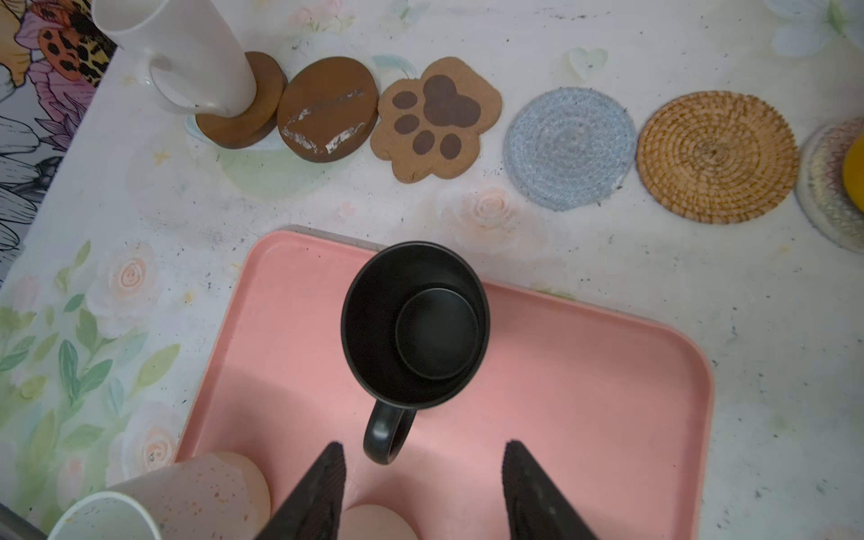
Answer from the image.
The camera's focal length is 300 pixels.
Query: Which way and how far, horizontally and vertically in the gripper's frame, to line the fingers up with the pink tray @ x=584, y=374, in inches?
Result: Right by 4.8 in, then down by 2.7 in.
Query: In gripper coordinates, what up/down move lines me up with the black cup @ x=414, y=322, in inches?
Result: Down by 2.0 in.
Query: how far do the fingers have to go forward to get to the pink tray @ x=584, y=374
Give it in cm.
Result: Roughly 11.0 cm.
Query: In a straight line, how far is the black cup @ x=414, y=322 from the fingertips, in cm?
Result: Roughly 16.0 cm.
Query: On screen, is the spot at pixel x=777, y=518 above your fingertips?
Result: No.
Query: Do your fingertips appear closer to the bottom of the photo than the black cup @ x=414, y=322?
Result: Yes.
